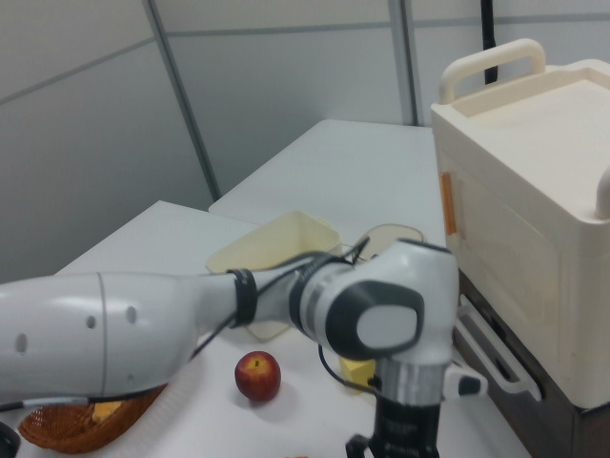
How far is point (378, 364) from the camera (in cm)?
66.0
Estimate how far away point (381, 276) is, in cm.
60.2
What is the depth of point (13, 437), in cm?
44.3
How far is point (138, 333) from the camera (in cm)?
47.5
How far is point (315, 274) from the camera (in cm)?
63.8
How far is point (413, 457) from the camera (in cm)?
67.4
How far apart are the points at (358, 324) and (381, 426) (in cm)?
16.5
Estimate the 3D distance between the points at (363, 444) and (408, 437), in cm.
8.0
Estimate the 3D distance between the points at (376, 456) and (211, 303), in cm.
28.1
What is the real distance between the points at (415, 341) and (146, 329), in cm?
28.2
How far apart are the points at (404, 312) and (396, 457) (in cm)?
20.7
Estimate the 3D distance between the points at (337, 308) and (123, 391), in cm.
21.4
